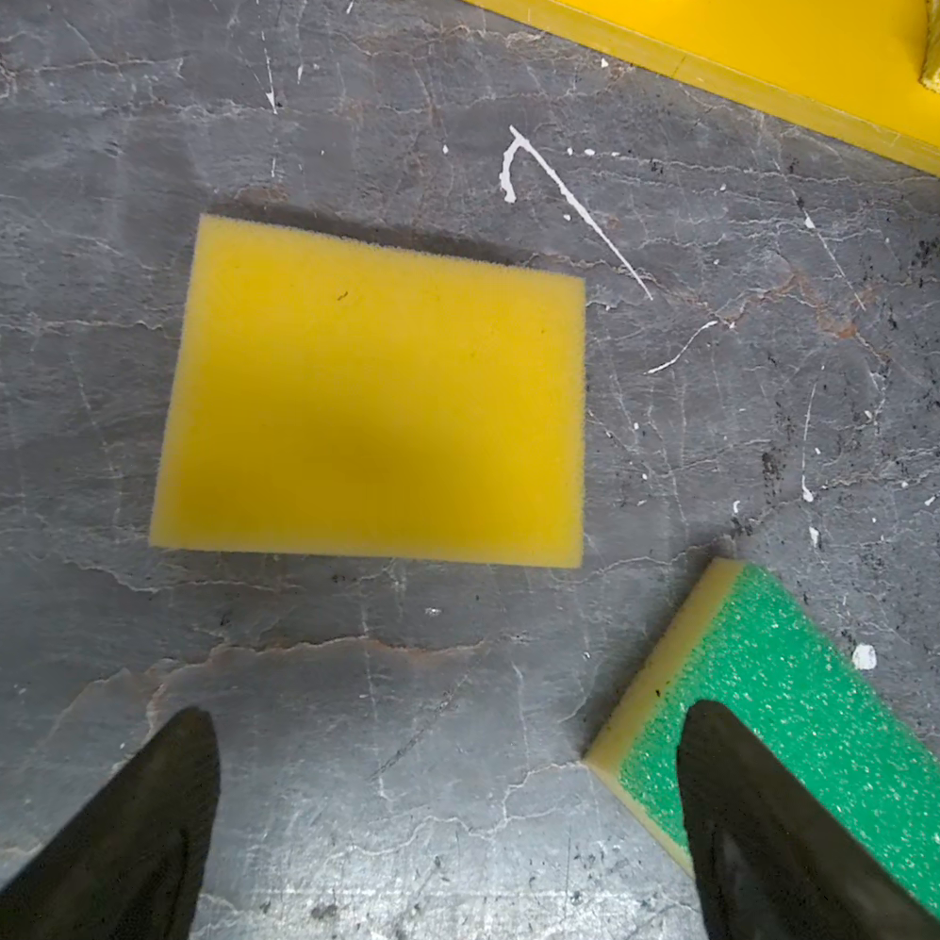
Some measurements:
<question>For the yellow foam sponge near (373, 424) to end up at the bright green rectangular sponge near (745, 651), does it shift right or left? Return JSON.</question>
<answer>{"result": "right"}</answer>
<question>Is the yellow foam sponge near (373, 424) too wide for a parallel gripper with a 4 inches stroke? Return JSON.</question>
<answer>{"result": false}</answer>
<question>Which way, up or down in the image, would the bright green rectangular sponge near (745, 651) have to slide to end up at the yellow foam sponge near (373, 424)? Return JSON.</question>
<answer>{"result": "up"}</answer>
